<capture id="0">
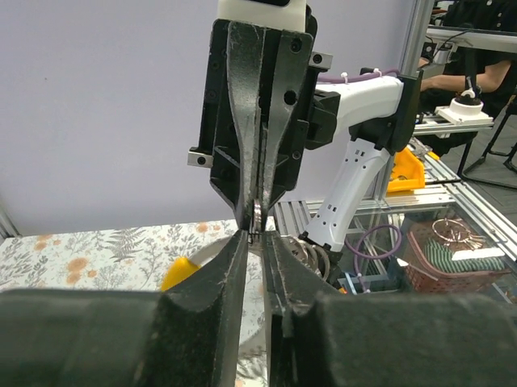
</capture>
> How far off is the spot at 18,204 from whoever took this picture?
32.1 in.
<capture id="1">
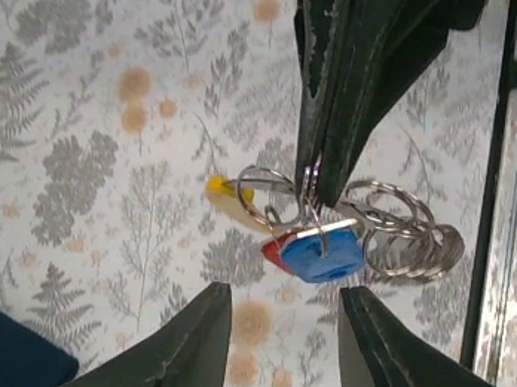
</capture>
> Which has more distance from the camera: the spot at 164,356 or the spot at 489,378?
The spot at 489,378.
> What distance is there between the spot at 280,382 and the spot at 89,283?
8.5 in.
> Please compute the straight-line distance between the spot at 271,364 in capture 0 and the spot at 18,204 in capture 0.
38.9 in.
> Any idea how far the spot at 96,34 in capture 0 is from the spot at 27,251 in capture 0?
21.5 in.
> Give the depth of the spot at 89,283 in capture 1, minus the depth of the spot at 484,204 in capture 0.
-11.2 in.
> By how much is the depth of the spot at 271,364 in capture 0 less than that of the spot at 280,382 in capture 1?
16.5 in.
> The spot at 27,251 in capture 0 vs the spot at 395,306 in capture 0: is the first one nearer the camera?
No.
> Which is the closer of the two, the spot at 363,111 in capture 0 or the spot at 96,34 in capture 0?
The spot at 363,111 in capture 0.
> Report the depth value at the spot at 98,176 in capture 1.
23.9 in.
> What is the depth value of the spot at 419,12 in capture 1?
6.4 in.
